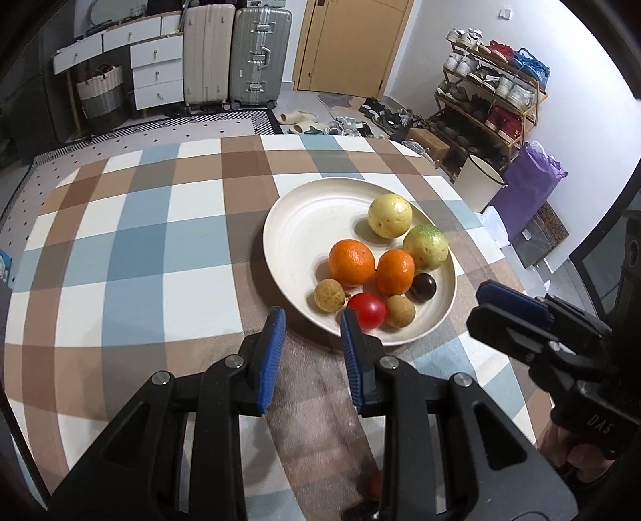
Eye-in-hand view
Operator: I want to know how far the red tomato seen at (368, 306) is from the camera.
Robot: 0.181m
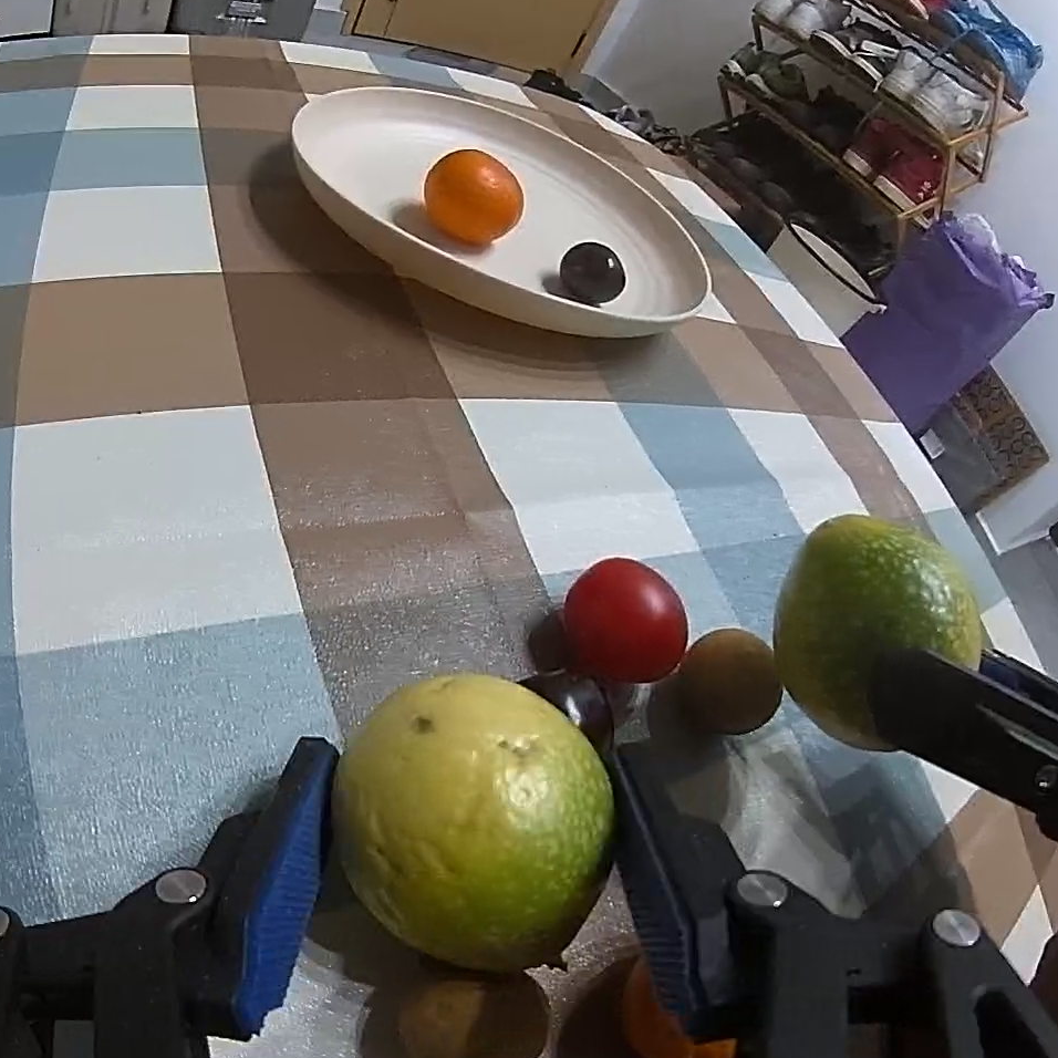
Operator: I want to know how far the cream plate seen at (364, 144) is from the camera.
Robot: 0.266m
